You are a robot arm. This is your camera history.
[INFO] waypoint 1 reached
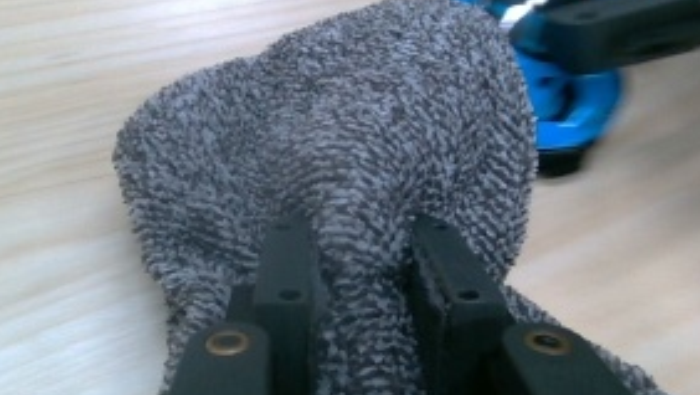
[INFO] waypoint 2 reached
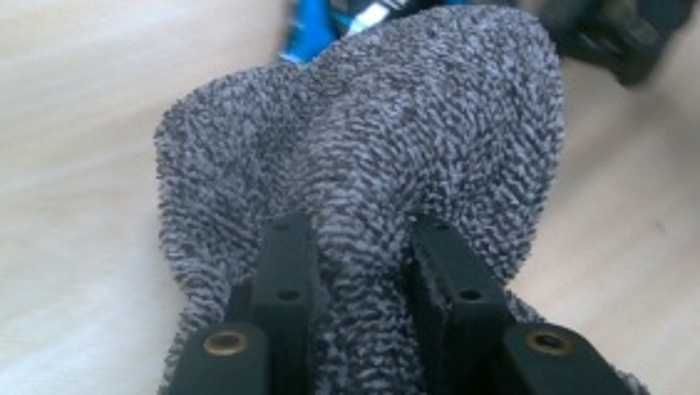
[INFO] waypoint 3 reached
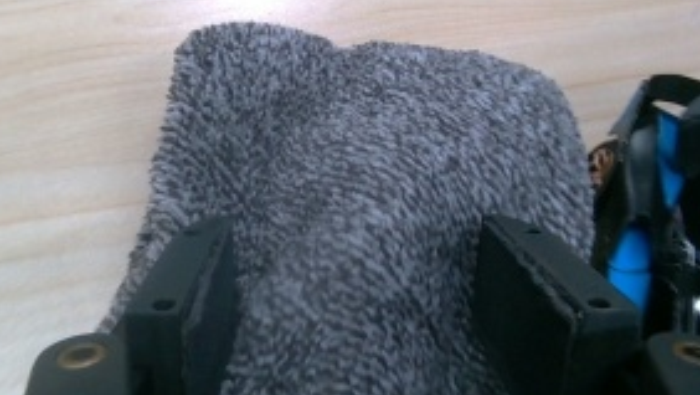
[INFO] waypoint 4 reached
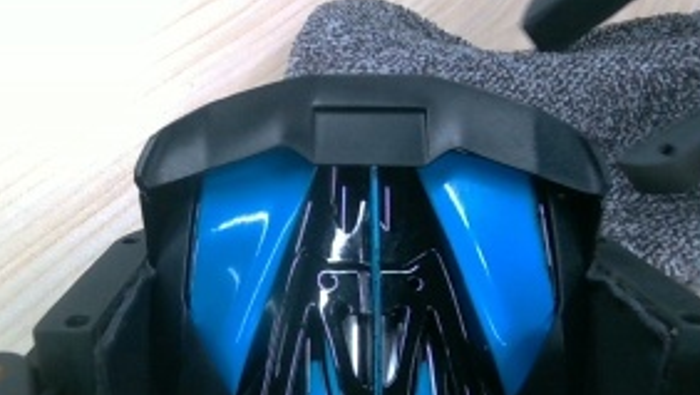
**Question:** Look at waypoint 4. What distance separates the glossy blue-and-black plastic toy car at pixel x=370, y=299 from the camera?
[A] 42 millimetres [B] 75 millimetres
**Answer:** B

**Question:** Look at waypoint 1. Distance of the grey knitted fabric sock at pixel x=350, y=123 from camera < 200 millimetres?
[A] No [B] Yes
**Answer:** B

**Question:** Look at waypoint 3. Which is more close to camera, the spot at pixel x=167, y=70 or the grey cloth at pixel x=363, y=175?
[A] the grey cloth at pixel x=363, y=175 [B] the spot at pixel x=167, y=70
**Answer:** A

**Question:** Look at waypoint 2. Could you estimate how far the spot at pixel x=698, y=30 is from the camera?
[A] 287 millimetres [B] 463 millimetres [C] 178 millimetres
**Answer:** A

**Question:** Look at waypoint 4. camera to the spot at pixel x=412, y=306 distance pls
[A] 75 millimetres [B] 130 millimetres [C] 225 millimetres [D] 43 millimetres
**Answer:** A

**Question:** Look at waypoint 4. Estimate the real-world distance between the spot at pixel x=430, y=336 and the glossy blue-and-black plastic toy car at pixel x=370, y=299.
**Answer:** 10 millimetres.

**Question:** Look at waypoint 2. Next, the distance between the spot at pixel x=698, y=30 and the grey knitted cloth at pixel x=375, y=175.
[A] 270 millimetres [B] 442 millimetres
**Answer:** A

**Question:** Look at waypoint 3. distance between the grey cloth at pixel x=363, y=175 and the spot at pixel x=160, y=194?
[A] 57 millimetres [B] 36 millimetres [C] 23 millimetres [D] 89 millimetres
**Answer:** B

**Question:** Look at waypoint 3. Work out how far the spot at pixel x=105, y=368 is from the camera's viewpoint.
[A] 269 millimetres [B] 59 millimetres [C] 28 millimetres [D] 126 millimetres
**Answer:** B

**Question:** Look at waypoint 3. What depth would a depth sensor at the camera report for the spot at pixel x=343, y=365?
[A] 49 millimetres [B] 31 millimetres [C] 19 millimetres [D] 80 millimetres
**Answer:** D

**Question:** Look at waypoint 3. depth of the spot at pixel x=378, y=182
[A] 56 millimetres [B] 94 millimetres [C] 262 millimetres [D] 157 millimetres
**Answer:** B

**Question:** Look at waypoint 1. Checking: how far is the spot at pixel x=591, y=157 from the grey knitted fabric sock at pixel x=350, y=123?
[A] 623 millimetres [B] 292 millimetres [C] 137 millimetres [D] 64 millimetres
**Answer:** C

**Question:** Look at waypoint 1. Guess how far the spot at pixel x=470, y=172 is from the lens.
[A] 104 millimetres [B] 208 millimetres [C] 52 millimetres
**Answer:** A

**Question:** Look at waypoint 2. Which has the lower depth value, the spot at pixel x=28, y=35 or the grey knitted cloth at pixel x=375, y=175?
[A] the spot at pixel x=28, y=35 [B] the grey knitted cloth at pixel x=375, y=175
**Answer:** B

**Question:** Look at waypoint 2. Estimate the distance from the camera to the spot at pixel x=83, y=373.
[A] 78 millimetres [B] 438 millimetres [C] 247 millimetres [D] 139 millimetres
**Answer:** D

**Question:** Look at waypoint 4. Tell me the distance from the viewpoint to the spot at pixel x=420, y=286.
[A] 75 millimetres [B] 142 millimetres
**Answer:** A

